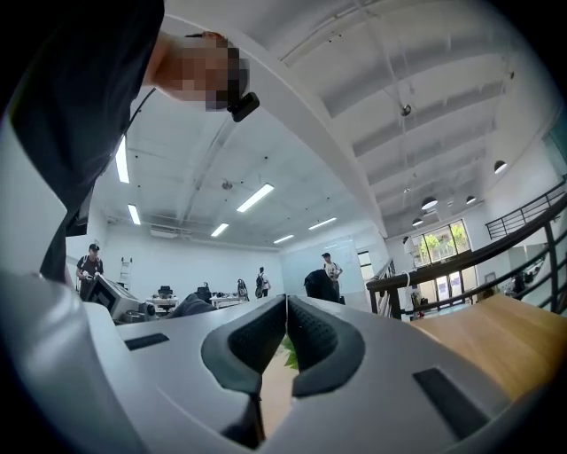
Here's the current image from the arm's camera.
- Tell me: the spot at pixel column 214, row 302 or the spot at pixel column 305, row 280, which is nearer the camera? Use a full sentence.
- Comparing the spot at pixel column 214, row 302 and the spot at pixel column 305, row 280, the smaller distance from the camera belongs to the spot at pixel column 305, row 280.
